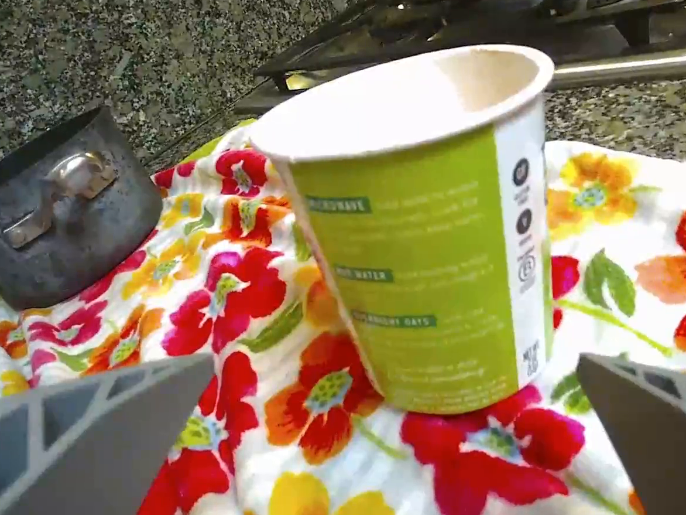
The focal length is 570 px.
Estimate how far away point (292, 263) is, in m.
0.297
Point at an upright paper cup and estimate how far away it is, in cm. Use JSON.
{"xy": [422, 243], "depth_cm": 14.0}
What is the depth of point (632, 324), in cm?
18.2
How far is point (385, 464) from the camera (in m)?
0.176
